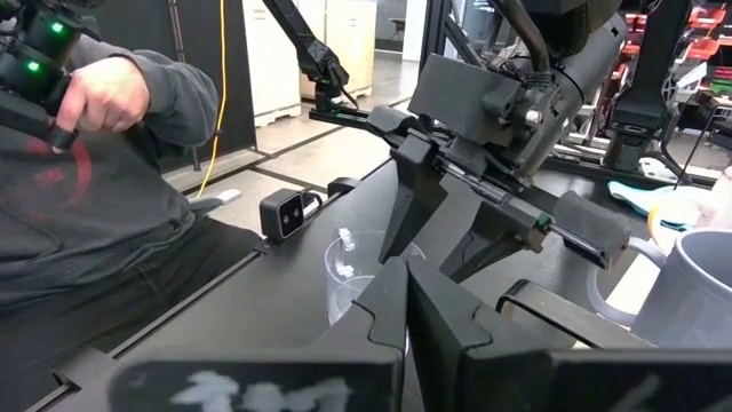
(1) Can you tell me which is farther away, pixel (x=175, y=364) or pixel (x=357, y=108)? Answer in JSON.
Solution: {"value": "pixel (x=357, y=108)"}
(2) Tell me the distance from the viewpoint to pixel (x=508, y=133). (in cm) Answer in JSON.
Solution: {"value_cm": 19.1}
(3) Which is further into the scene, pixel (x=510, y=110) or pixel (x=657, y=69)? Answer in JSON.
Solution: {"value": "pixel (x=657, y=69)"}
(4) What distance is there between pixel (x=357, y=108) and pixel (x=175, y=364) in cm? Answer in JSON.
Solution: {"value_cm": 84.1}
